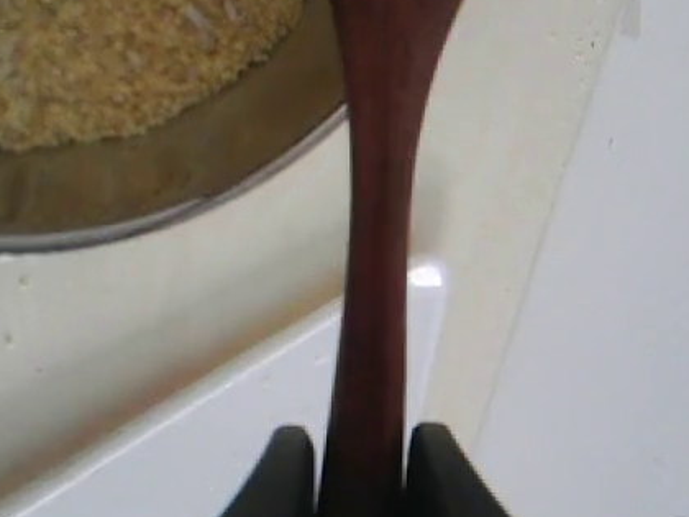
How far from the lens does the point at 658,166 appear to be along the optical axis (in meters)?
0.357

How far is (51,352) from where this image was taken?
205 mm

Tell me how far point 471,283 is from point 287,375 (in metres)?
0.121

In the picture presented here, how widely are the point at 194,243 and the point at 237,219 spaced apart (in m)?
0.015

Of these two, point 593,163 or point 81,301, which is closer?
point 81,301

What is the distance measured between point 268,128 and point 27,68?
3.8 cm

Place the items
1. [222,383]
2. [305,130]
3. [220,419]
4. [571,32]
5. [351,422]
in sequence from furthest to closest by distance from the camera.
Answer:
[571,32] > [220,419] > [222,383] > [305,130] > [351,422]

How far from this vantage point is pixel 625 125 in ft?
1.188

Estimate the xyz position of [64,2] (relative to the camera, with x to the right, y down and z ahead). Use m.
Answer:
(-0.038, -0.035, 0.113)

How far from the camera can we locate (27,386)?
0.672 ft

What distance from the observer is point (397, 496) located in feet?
0.335

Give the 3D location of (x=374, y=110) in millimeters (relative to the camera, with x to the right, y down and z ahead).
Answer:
(4, -20, 107)

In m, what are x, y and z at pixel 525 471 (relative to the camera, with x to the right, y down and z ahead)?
(0.112, 0.131, 0.496)

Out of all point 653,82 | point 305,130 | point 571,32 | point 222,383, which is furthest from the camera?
point 653,82

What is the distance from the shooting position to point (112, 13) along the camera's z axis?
0.119m

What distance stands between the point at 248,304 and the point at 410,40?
0.160 metres

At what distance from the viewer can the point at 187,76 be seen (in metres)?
0.130

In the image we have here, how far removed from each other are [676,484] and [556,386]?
0.078 meters

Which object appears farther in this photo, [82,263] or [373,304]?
[82,263]

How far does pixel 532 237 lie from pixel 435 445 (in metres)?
0.309

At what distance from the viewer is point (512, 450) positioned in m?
0.498

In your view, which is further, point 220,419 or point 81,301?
point 220,419

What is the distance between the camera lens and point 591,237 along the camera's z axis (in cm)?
39.7
